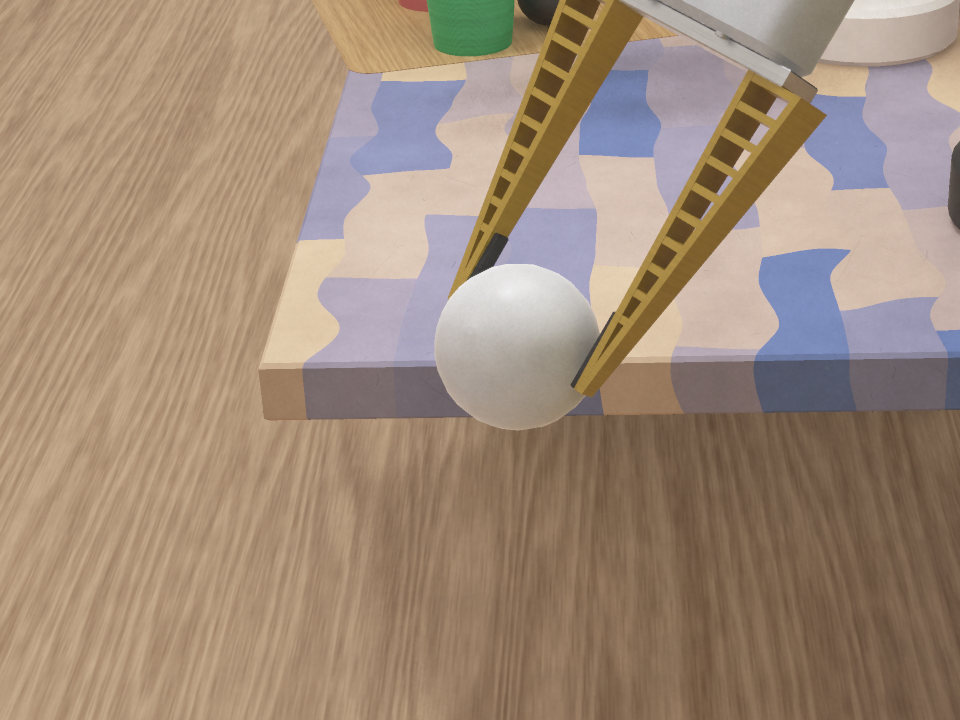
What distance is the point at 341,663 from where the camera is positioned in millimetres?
1773

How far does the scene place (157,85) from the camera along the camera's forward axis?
312.5 cm

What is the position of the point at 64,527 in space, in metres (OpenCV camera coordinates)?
(-0.424, 0.171, 1.993)

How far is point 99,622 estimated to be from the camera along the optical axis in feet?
6.054

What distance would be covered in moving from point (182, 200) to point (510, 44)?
1.553 metres

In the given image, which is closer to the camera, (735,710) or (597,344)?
(597,344)

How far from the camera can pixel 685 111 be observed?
3.655 feet

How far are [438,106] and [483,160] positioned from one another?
88 mm

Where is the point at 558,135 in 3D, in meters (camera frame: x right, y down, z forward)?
(0.027, -0.077, 0.672)

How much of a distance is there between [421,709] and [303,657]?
0.137 m

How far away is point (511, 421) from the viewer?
0.652m

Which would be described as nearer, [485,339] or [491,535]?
[485,339]

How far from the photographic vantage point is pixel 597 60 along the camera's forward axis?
0.667 metres

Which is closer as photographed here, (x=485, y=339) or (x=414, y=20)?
(x=485, y=339)

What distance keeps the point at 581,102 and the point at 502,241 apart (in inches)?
2.17

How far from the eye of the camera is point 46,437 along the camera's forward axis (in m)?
2.156

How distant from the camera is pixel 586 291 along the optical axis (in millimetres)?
919
